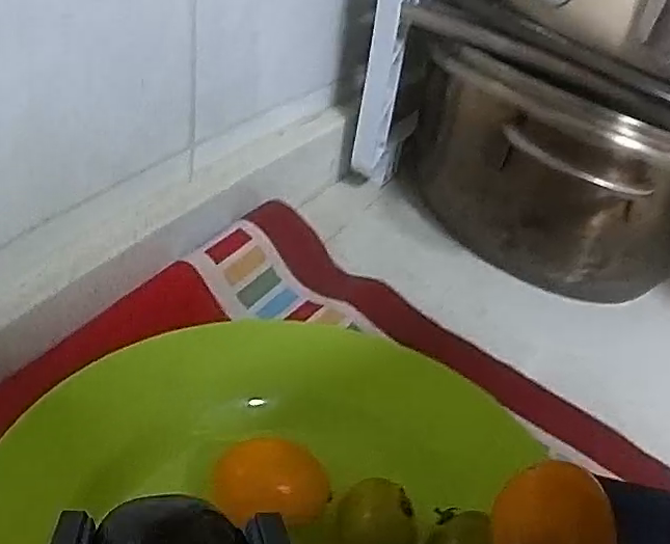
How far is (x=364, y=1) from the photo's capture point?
0.375 meters

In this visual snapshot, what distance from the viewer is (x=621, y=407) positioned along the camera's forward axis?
0.294m

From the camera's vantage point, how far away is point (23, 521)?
0.172 meters

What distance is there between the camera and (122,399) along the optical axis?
219 mm

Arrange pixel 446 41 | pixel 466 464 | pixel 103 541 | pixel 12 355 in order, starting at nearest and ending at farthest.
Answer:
1. pixel 103 541
2. pixel 12 355
3. pixel 466 464
4. pixel 446 41

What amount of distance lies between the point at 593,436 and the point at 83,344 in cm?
22.8

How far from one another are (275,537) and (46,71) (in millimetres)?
172

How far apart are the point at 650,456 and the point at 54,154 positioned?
11.46 inches

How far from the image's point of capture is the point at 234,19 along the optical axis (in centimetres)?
27.5

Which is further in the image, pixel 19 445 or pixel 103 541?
pixel 19 445

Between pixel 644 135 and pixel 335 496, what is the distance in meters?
0.224

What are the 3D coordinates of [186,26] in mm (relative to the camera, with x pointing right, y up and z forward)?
(-57, 104, 250)

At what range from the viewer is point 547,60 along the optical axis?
29.7cm

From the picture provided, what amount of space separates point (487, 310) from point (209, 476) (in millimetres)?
181

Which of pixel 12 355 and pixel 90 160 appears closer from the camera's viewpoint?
pixel 12 355

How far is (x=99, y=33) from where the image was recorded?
0.210 meters

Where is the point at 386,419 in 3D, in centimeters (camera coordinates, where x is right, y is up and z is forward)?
(2.1, -5.6, 24.3)

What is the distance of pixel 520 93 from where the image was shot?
0.978ft

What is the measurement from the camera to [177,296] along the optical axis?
26.5 cm

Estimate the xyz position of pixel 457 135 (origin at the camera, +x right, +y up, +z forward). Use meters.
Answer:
(0.070, 0.075, 0.344)

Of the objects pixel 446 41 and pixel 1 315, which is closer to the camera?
pixel 1 315

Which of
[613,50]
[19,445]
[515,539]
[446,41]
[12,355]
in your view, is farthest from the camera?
[446,41]

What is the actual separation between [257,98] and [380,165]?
10.7cm
